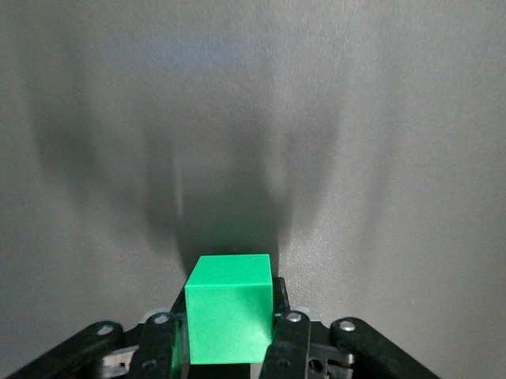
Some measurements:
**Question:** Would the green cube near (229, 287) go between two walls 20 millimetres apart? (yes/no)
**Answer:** no

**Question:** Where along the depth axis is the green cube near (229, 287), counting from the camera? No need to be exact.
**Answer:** around 120 millimetres

